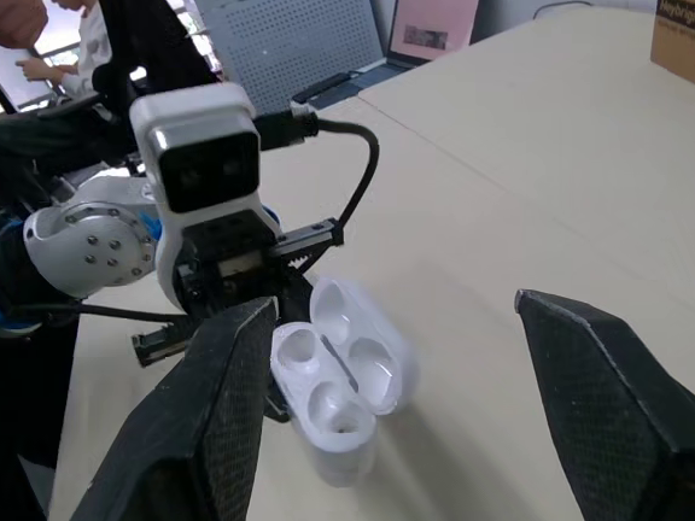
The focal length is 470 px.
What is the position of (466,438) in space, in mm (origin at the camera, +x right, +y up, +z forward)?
(63, -94, 246)

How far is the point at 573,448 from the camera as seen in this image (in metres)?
0.08

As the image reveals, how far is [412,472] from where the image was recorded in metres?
0.24

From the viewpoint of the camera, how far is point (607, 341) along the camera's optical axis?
70 millimetres

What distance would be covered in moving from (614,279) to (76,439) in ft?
1.23

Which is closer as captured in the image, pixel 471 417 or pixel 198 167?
pixel 198 167

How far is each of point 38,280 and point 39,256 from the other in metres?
0.02

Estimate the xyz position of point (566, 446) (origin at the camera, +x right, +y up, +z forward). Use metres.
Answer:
(0.037, -0.032, 0.079)

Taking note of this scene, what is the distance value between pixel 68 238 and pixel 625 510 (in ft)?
0.94

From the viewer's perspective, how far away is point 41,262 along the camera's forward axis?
0.892 ft

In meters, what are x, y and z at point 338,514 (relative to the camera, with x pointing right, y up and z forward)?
(-0.005, -0.127, 0.234)

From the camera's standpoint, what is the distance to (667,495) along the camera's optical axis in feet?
0.19

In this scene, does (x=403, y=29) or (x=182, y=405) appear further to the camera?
(x=403, y=29)

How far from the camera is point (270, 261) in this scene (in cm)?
20.5

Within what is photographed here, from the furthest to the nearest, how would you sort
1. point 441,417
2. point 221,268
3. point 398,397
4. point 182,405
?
point 441,417 > point 221,268 > point 398,397 > point 182,405

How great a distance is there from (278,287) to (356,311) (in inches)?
1.90

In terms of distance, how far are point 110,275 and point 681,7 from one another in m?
0.55

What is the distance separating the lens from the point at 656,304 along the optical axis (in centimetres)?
27.9

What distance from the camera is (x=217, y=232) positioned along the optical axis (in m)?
0.20

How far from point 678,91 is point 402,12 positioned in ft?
2.64

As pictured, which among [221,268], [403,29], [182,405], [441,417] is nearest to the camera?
[182,405]

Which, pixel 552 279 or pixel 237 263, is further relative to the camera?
pixel 552 279

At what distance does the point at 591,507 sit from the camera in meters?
0.07
